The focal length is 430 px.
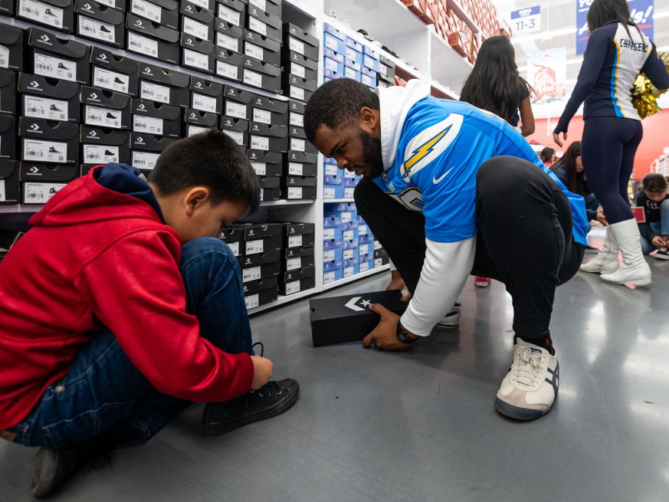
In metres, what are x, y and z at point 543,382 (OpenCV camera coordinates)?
(0.46, 0.29, 0.90)

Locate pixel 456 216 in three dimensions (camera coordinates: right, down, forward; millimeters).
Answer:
(269, -76, 911)

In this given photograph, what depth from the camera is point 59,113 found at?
111cm

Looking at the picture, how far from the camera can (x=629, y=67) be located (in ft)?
6.14

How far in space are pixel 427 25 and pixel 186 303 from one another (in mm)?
2927

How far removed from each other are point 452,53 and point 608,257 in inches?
88.6

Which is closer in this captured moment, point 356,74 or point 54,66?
point 54,66

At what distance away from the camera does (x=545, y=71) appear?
6486mm

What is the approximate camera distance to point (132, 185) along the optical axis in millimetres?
704

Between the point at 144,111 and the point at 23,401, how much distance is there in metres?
0.90

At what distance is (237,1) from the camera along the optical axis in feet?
5.18

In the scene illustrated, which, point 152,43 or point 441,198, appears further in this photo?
point 152,43

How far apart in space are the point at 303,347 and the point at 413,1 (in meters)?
2.36

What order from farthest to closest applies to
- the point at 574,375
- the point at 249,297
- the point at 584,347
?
the point at 249,297 → the point at 584,347 → the point at 574,375

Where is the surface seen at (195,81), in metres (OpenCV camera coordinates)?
(-0.45, -0.56, 1.45)

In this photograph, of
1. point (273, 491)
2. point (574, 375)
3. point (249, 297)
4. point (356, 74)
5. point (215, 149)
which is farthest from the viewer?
point (356, 74)

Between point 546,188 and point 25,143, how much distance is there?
1.18 meters

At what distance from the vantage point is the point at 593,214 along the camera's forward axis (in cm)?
313

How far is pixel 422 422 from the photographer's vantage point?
0.85 m

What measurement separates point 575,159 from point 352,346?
2224 millimetres

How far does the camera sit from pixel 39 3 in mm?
1075

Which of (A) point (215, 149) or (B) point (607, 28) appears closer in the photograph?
(A) point (215, 149)

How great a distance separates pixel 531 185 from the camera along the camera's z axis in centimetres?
86
